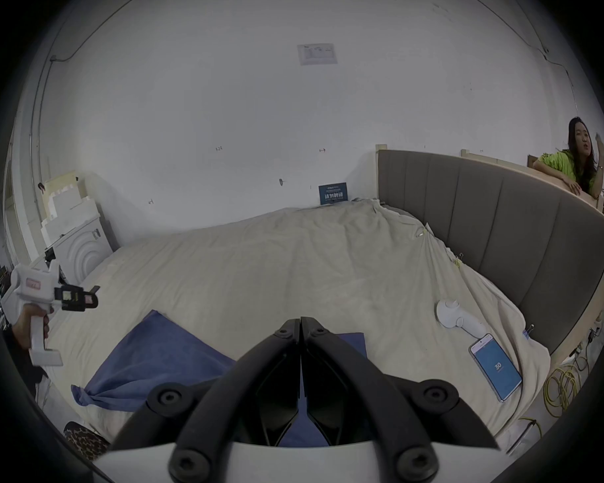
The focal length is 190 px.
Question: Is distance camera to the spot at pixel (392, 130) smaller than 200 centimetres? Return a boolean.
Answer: True

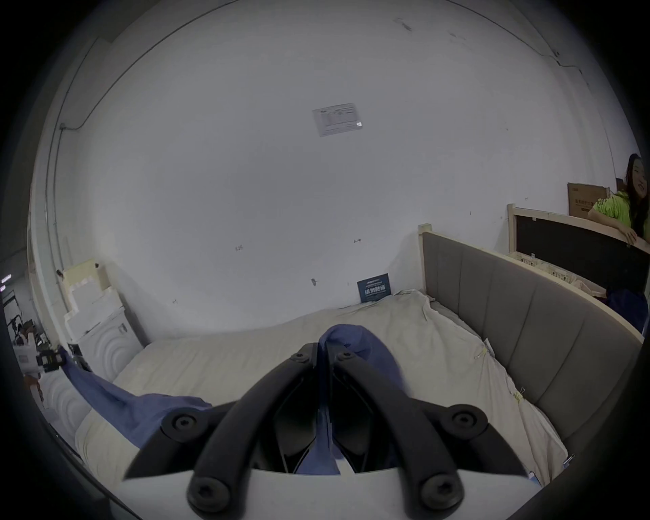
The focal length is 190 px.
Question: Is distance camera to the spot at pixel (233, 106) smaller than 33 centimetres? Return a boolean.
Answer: False

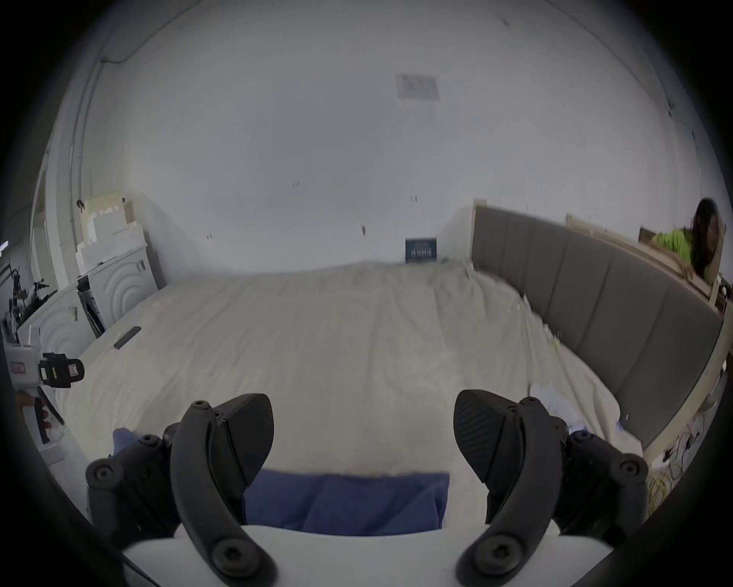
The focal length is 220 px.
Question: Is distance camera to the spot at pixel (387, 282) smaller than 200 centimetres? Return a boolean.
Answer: True

